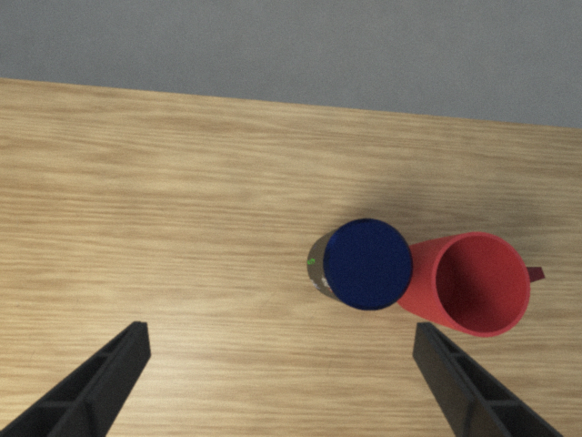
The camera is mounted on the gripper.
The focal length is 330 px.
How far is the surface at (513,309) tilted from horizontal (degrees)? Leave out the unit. 90
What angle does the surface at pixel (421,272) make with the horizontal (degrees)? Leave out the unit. 90
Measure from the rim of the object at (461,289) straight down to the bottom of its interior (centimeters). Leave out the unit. 10.1
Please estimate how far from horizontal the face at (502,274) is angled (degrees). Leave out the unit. 90
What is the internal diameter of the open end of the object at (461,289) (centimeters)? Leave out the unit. 7.9
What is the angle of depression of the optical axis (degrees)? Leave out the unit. 80
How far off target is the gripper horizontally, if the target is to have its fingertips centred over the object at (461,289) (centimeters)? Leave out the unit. 17.2
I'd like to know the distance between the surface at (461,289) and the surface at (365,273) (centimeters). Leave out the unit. 16.6
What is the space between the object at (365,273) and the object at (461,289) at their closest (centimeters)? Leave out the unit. 1.7
